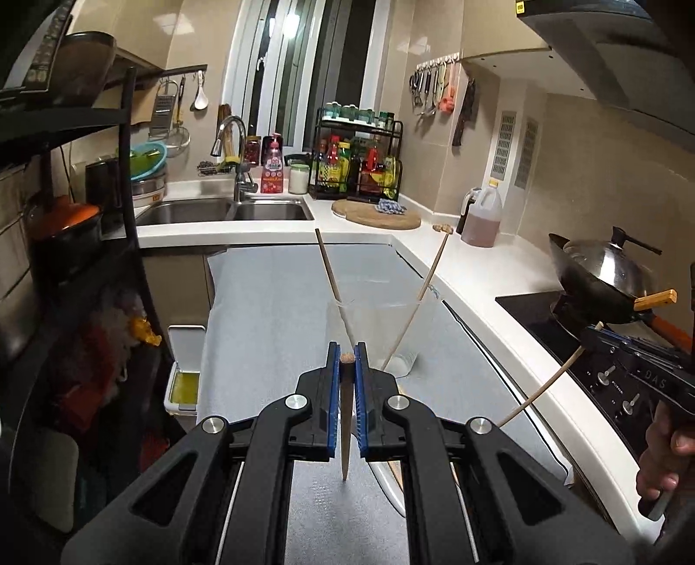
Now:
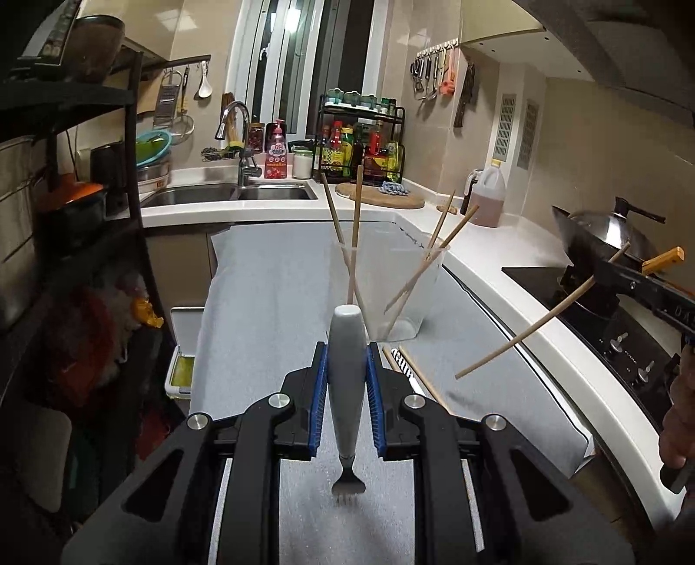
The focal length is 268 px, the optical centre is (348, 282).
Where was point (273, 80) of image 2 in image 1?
[271, 90]
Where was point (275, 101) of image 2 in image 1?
[272, 111]
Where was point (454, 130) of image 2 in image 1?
[452, 148]
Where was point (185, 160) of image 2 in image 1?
[181, 172]
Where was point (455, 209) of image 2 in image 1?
[451, 229]
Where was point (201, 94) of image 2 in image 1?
[197, 105]
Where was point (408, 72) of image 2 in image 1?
[407, 84]
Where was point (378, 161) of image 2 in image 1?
[374, 177]
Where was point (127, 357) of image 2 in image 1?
[126, 376]
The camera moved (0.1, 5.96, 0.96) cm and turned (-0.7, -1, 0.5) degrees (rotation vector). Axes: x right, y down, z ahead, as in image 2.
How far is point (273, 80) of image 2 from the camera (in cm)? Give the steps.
Same point in image 1: (271, 90)
Lens distortion: too large to triangulate
Depth by eye ≈ 103.0 cm
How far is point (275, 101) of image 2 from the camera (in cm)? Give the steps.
Same point in image 1: (272, 111)
Lens distortion: too large to triangulate
Depth by eye ≈ 109.6 cm
